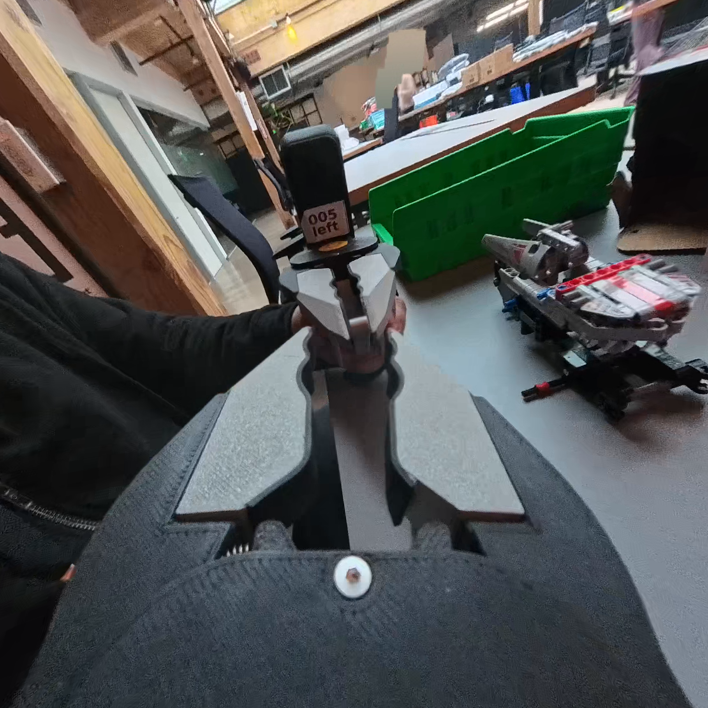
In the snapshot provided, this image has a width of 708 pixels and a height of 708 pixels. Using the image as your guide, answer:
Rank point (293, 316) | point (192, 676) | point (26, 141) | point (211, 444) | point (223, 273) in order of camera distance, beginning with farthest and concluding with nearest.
point (223, 273)
point (26, 141)
point (293, 316)
point (211, 444)
point (192, 676)

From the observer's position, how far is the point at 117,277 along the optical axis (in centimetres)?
82.5

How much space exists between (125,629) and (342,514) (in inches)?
8.26

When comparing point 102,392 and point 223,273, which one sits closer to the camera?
point 102,392

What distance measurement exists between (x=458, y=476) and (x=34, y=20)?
16.999ft

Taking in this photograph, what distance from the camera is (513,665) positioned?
0.040 metres

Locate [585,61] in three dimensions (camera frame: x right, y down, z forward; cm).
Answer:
(294.2, -372.2, 410.9)

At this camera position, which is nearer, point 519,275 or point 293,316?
point 519,275

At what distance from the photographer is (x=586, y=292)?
7.42 inches

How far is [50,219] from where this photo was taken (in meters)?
0.559

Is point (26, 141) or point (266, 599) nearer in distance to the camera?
point (266, 599)

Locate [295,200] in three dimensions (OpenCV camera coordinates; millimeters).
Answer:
(-47, -123, 253)

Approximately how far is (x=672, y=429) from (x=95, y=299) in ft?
1.773

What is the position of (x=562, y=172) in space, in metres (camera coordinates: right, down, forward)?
(0.245, -0.213, 0.376)

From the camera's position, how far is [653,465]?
0.168 meters

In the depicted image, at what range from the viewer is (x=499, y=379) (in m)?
0.254

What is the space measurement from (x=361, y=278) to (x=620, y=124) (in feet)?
1.265

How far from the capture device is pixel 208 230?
4.927m

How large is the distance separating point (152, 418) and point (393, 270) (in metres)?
0.281

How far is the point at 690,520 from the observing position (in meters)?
0.145

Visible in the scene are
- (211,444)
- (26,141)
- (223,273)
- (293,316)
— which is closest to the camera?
(211,444)

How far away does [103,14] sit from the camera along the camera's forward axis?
374.8 cm

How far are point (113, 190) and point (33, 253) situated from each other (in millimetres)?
275
